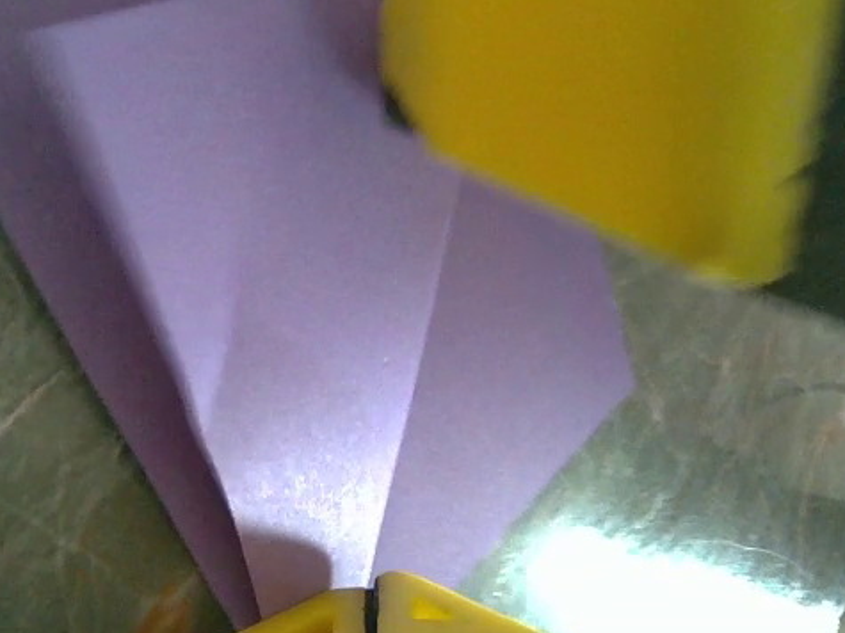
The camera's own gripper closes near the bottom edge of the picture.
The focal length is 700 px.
What is the depth gap between the gripper fingertips and the purple paper at (331, 374), along the approach direction only? around 1.5 cm
Relative to the claw's center line in the wrist camera, how far up or down is the purple paper at (331, 374)? up 2.9 cm
